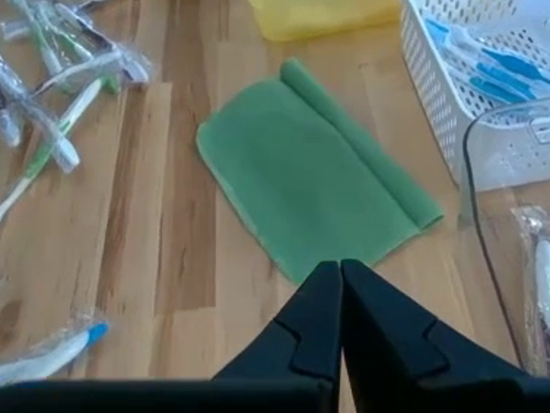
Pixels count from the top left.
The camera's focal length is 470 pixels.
Distance of pixel (x=136, y=232) from the lens? Give it in centimetres. Just the number. 36.8
closer to camera: pixel (x=196, y=94) or pixel (x=289, y=348)? pixel (x=289, y=348)
How far back from the lens is pixel (x=337, y=333)? Give it in centimetres. Just the number. 7.0
What is the depth value of pixel (x=167, y=256)? Give it in centimetres. Just the number. 35.3
Relative to the camera, is pixel (x=540, y=302) farther off than pixel (x=277, y=272)? Answer yes or no. no
how far away is pixel (x=136, y=232) from pixel (x=196, y=94)
Give it in centimetres. Just the number. 14.5
If you stretched a string from pixel (x=167, y=256) straight to pixel (x=337, y=333), how long would it be? Give it in centimetres. Just the number. 29.7
